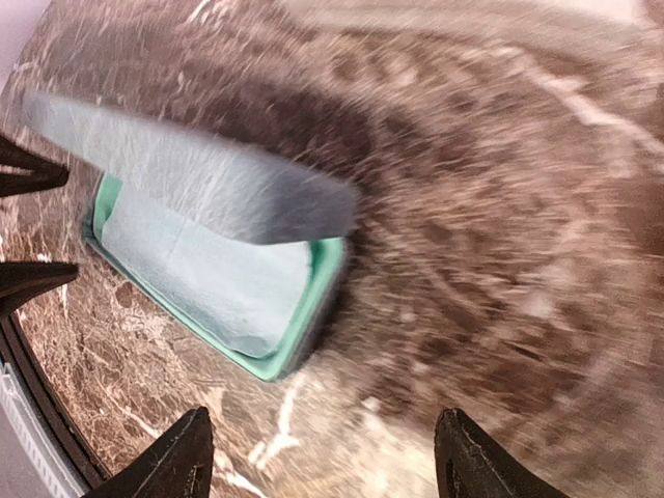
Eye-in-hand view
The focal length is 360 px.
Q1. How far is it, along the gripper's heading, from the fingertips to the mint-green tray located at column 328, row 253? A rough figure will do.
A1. Approximately 2 inches.

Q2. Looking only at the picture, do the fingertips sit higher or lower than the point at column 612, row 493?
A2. Higher.

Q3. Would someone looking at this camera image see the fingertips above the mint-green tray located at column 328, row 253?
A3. No.

